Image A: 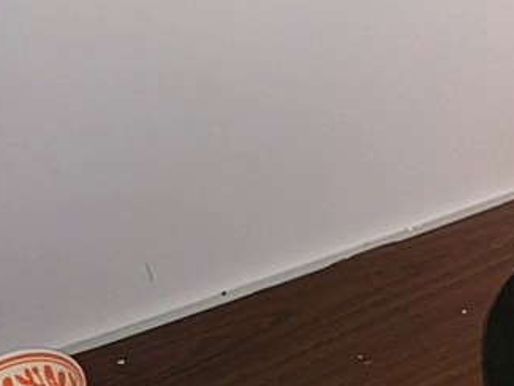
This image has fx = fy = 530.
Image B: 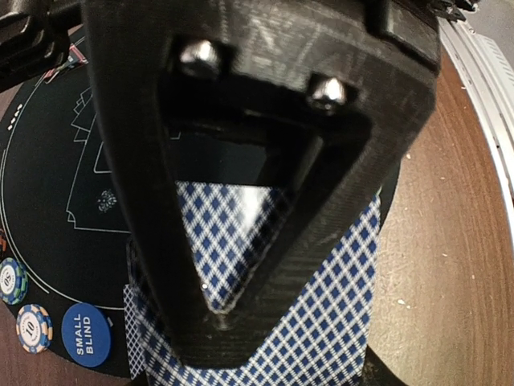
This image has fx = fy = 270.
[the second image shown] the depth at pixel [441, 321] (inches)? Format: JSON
{"answer_in": 6.0}

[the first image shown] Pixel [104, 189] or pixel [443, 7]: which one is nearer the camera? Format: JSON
{"answer": "pixel [104, 189]"}

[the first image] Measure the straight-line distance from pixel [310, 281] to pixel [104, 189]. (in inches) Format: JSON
{"answer_in": 8.5}

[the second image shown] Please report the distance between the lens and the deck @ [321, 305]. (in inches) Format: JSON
{"answer_in": 2.2}

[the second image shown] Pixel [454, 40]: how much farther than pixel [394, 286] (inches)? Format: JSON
{"answer_in": 3.9}

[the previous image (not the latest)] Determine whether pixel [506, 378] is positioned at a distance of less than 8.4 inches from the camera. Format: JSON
{"answer": false}

